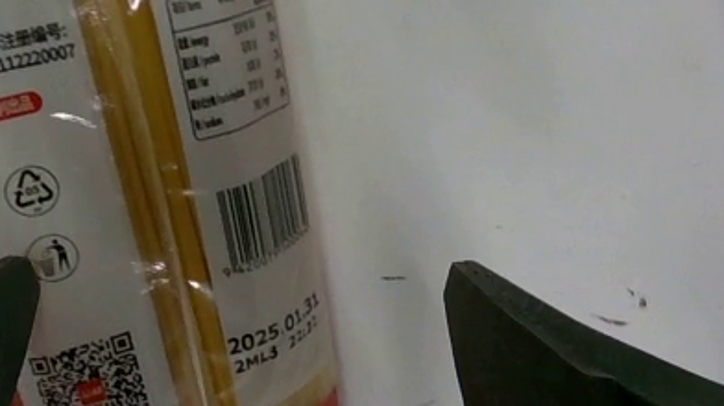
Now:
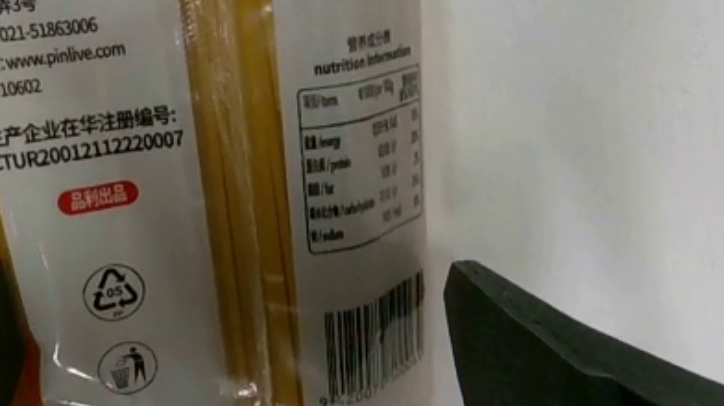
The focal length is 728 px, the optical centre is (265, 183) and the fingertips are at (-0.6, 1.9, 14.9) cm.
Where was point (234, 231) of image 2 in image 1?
[131, 128]
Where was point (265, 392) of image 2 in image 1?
[174, 268]
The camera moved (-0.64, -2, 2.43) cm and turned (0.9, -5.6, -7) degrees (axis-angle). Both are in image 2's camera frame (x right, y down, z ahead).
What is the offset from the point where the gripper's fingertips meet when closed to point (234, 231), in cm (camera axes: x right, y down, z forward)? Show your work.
In image 1: (131, 128)
Lens distortion: small
Corrected for the turn = (131, 128) rotated by (-0.9, 5.6, 7) degrees = (210, 129)
Shift in y = 129 - 231 = -102 px
Pixels from centre = 129 - 183 = -54 px
Depth = (focal length × move down - pixels from centre × move ahead) / shift = (728 × (-2) - (-54) × 2.43) / (-102) = (-1456 - (-131.22)) / (-102) = -1324.78 / (-102) = 13.0 cm
Right of the camera = (x - centre x) × depth / focal length = (234 - 265) × 13.0 / 728 = -0.6 cm
Down from the camera = (y - centre y) × depth / focal length = (231 - 183) × 13.0 / 728 = 0.9 cm
From the fingertips = (right, down, depth) - fingertips = (-0.6, 0.9, 13.0) - (-0.6, 1.9, 14.9) = (0.0, -1.0, -1.9) cm
Between the fingers? no
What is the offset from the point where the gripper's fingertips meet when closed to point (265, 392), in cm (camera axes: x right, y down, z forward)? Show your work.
In image 1: (174, 268)
Lens distortion: small
Corrected for the turn = (174, 268) rotated by (-0.9, 5.6, 7) degrees = (235, 272)
Shift in y = 272 - 392 = -120 px
Pixels from centre = 272 - 183 = 89 px
Depth = (focal length × move down - pixels from centre × move ahead) / shift = (728 × (-2) - 89 × 2.43) / (-120) = (-1456 - 216.27) / (-120) = -1672.27 / (-120) = 13.9 cm
Right of the camera = (x - centre x) × depth / focal length = (265 - 265) × 13.9 / 728 = 0.0 cm
Down from the camera = (y - centre y) × depth / focal length = (392 - 183) × 13.9 / 728 = 4.0 cm
From the fingertips = (right, down, depth) - fingertips = (0.0, 4.0, 13.9) - (-0.6, 1.9, 14.9) = (0.6, 2.1, -1.0) cm
Between the fingers? yes
